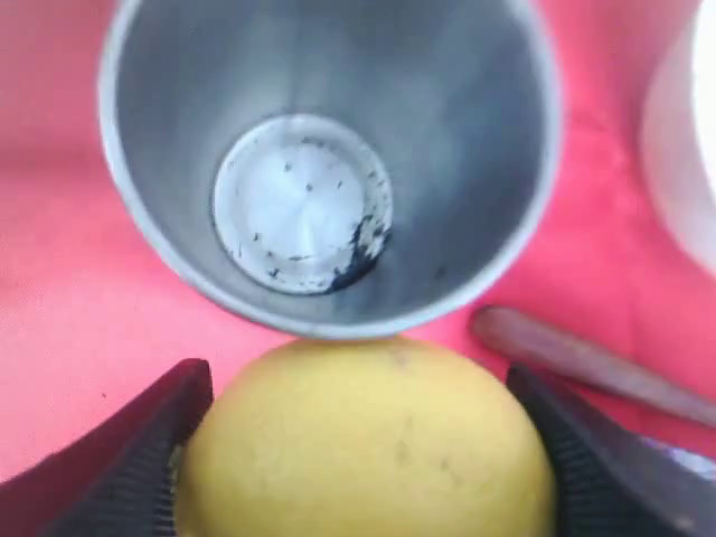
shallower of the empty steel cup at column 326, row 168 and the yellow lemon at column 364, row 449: The yellow lemon.
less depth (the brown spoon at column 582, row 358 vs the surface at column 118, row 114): The surface at column 118, row 114.
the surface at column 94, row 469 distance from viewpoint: 75 mm.
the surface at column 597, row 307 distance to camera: 180 mm.
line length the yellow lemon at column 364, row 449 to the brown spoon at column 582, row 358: 116 mm.
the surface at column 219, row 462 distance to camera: 82 mm.
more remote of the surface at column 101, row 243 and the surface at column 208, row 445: The surface at column 101, row 243.
